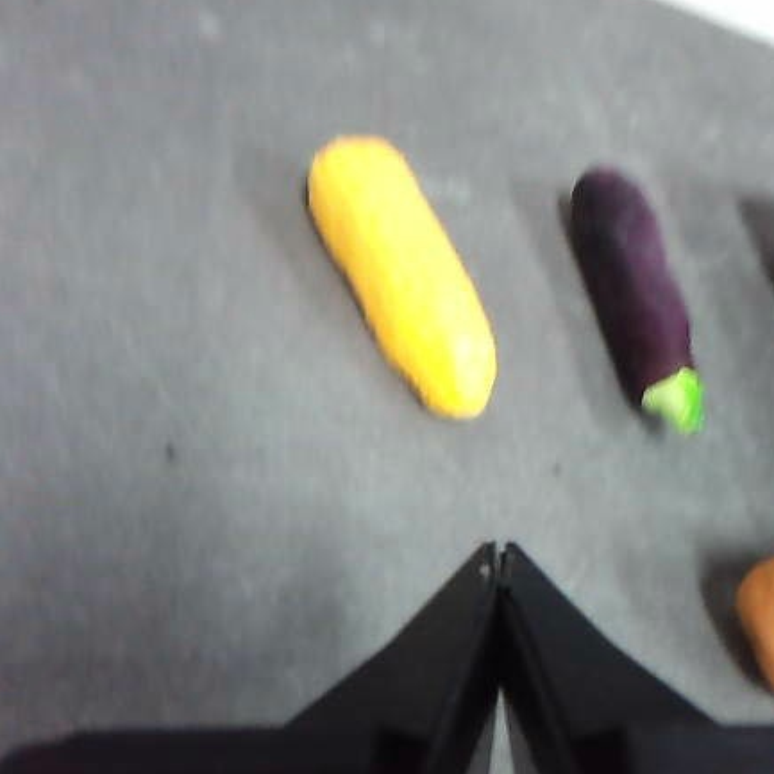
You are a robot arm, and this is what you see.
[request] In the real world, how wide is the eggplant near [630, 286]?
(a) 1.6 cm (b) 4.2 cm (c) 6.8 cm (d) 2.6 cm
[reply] b
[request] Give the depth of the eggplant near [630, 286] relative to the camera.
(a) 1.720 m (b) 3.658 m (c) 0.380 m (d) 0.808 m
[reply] c
